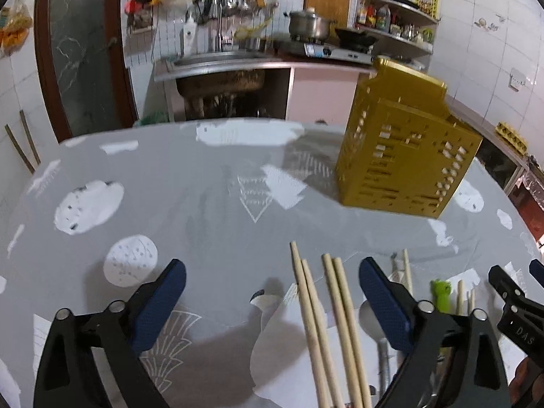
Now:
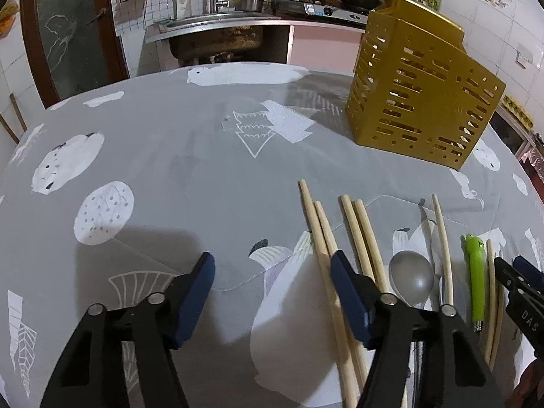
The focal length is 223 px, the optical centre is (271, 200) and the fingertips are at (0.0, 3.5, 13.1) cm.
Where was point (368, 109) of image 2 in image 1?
[352, 176]
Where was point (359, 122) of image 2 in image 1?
[345, 186]
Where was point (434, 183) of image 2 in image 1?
[409, 235]
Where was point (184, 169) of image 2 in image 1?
[197, 230]
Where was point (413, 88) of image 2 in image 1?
[390, 159]
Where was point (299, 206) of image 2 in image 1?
[290, 263]
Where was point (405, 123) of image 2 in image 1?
[384, 186]
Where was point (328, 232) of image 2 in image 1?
[311, 284]
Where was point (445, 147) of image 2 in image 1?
[422, 201]
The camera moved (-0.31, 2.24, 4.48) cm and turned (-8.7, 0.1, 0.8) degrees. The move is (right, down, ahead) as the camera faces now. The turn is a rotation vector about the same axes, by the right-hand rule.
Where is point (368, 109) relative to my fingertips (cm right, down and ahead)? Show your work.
Same point in image 1: (352, 176)
Lens distortion: too large to triangulate
Estimated depth: about 17.3 cm
Right of the camera: about 8.7 cm
Down from the camera: about -8.1 cm
From the fingertips = (right, down, depth) - fingertips = (8.7, -8.1, 17.3) - (0.0, 3.5, 13.1) = (8.7, -11.6, 4.2) cm
Between the fingers? no
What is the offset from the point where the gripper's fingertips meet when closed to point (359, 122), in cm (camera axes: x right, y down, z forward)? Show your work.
Same point in image 1: (345, 186)
Lens distortion: too large to triangulate
Estimated depth: about 19.5 cm
Right of the camera: about 8.6 cm
Down from the camera: about -7.6 cm
From the fingertips = (right, down, depth) - fingertips = (8.6, -7.6, 19.5) - (0.0, 3.5, 13.1) = (8.6, -11.1, 6.4) cm
Between the fingers? no
